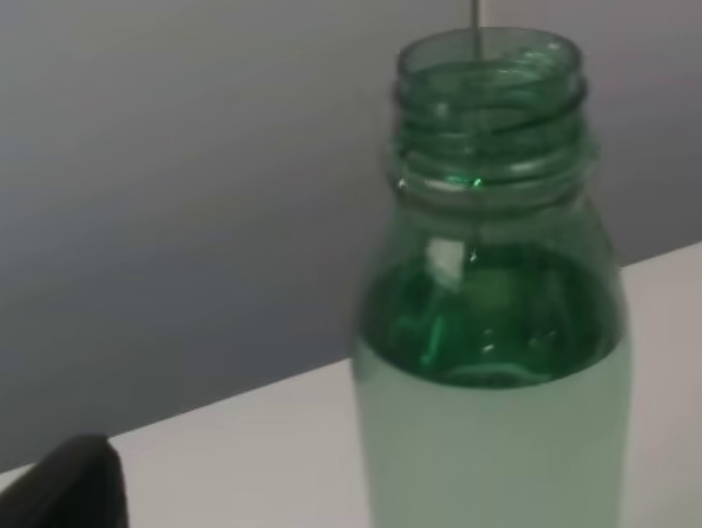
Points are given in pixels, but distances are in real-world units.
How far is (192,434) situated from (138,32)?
17.5 centimetres

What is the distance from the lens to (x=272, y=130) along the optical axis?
0.500 m

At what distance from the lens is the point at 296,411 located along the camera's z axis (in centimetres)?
41.9

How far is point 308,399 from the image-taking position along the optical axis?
1.394 feet

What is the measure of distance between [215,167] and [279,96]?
46 mm

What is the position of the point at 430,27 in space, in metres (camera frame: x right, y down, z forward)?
(0.040, -0.118, 0.504)

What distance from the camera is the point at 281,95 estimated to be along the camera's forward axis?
1.613 feet

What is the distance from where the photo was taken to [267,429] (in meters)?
0.410

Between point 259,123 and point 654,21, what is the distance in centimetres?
22.7

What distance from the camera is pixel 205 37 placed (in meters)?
0.462

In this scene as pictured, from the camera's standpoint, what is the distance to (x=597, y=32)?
1.762 ft

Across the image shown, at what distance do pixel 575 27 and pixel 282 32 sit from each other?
0.527 ft

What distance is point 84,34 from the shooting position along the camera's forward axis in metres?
0.440

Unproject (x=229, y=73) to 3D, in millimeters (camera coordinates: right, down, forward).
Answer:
(-57, -89, 476)

